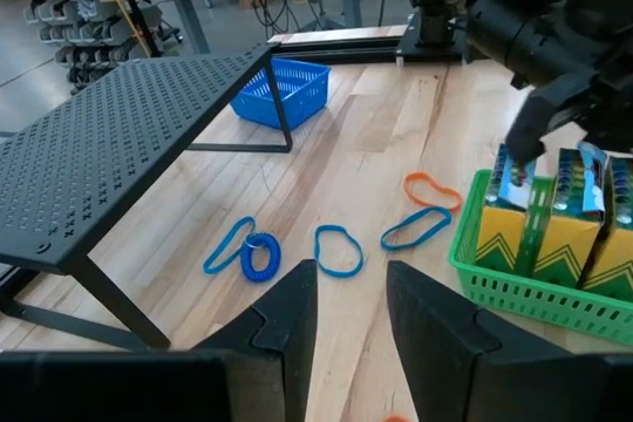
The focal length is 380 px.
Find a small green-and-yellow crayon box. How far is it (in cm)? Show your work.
Location: (510, 183)
Endpoints: (484, 204), (525, 213)
Span in pixels = √((525 - 484)² + (213 - 204)²) = 42 px
True span ≈ 2.5 cm
Depth = focal length · true span / span in pixels = 380 · 2.5 / 42 = 22.6 cm
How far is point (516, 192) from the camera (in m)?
0.24
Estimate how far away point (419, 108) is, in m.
0.54
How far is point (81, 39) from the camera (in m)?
2.65
